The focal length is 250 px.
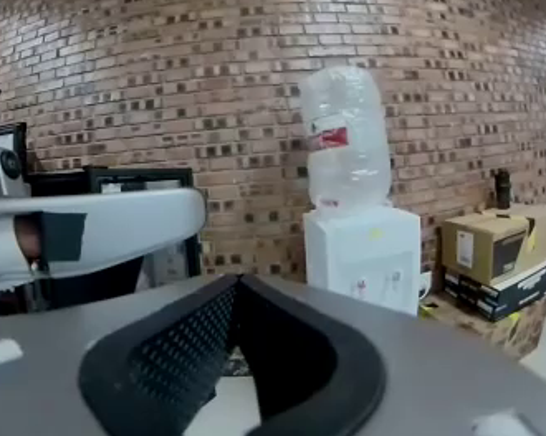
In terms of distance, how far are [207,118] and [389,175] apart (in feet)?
2.434

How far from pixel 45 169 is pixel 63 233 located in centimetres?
136.3

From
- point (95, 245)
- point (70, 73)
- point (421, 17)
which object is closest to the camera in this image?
point (95, 245)

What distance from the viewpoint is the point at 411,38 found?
998 mm

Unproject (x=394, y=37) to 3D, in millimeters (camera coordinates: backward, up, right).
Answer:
(-988, 860, 643)

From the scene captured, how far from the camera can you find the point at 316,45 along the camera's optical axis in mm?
960

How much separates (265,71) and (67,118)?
0.993 m

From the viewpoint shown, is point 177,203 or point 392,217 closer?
point 177,203

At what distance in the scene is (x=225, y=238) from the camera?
1078mm

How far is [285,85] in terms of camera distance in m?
0.981

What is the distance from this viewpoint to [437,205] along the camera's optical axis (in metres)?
1.161

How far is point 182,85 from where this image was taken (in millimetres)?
933

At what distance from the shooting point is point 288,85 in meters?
0.982

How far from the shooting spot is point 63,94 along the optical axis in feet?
2.866

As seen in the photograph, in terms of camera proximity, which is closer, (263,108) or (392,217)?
(392,217)

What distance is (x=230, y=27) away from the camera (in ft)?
2.956

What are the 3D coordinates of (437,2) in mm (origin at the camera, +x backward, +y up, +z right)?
(-971, 1147, 1003)

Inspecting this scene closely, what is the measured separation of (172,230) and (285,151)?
0.971 m

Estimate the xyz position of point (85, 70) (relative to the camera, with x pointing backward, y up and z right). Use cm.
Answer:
(-86.1, 67.6, -90.8)

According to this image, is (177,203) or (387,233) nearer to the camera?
(177,203)

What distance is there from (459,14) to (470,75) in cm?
39.8

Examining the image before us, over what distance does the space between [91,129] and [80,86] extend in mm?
239

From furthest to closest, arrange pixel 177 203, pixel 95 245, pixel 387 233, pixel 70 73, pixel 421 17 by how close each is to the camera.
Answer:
pixel 421 17
pixel 70 73
pixel 387 233
pixel 177 203
pixel 95 245
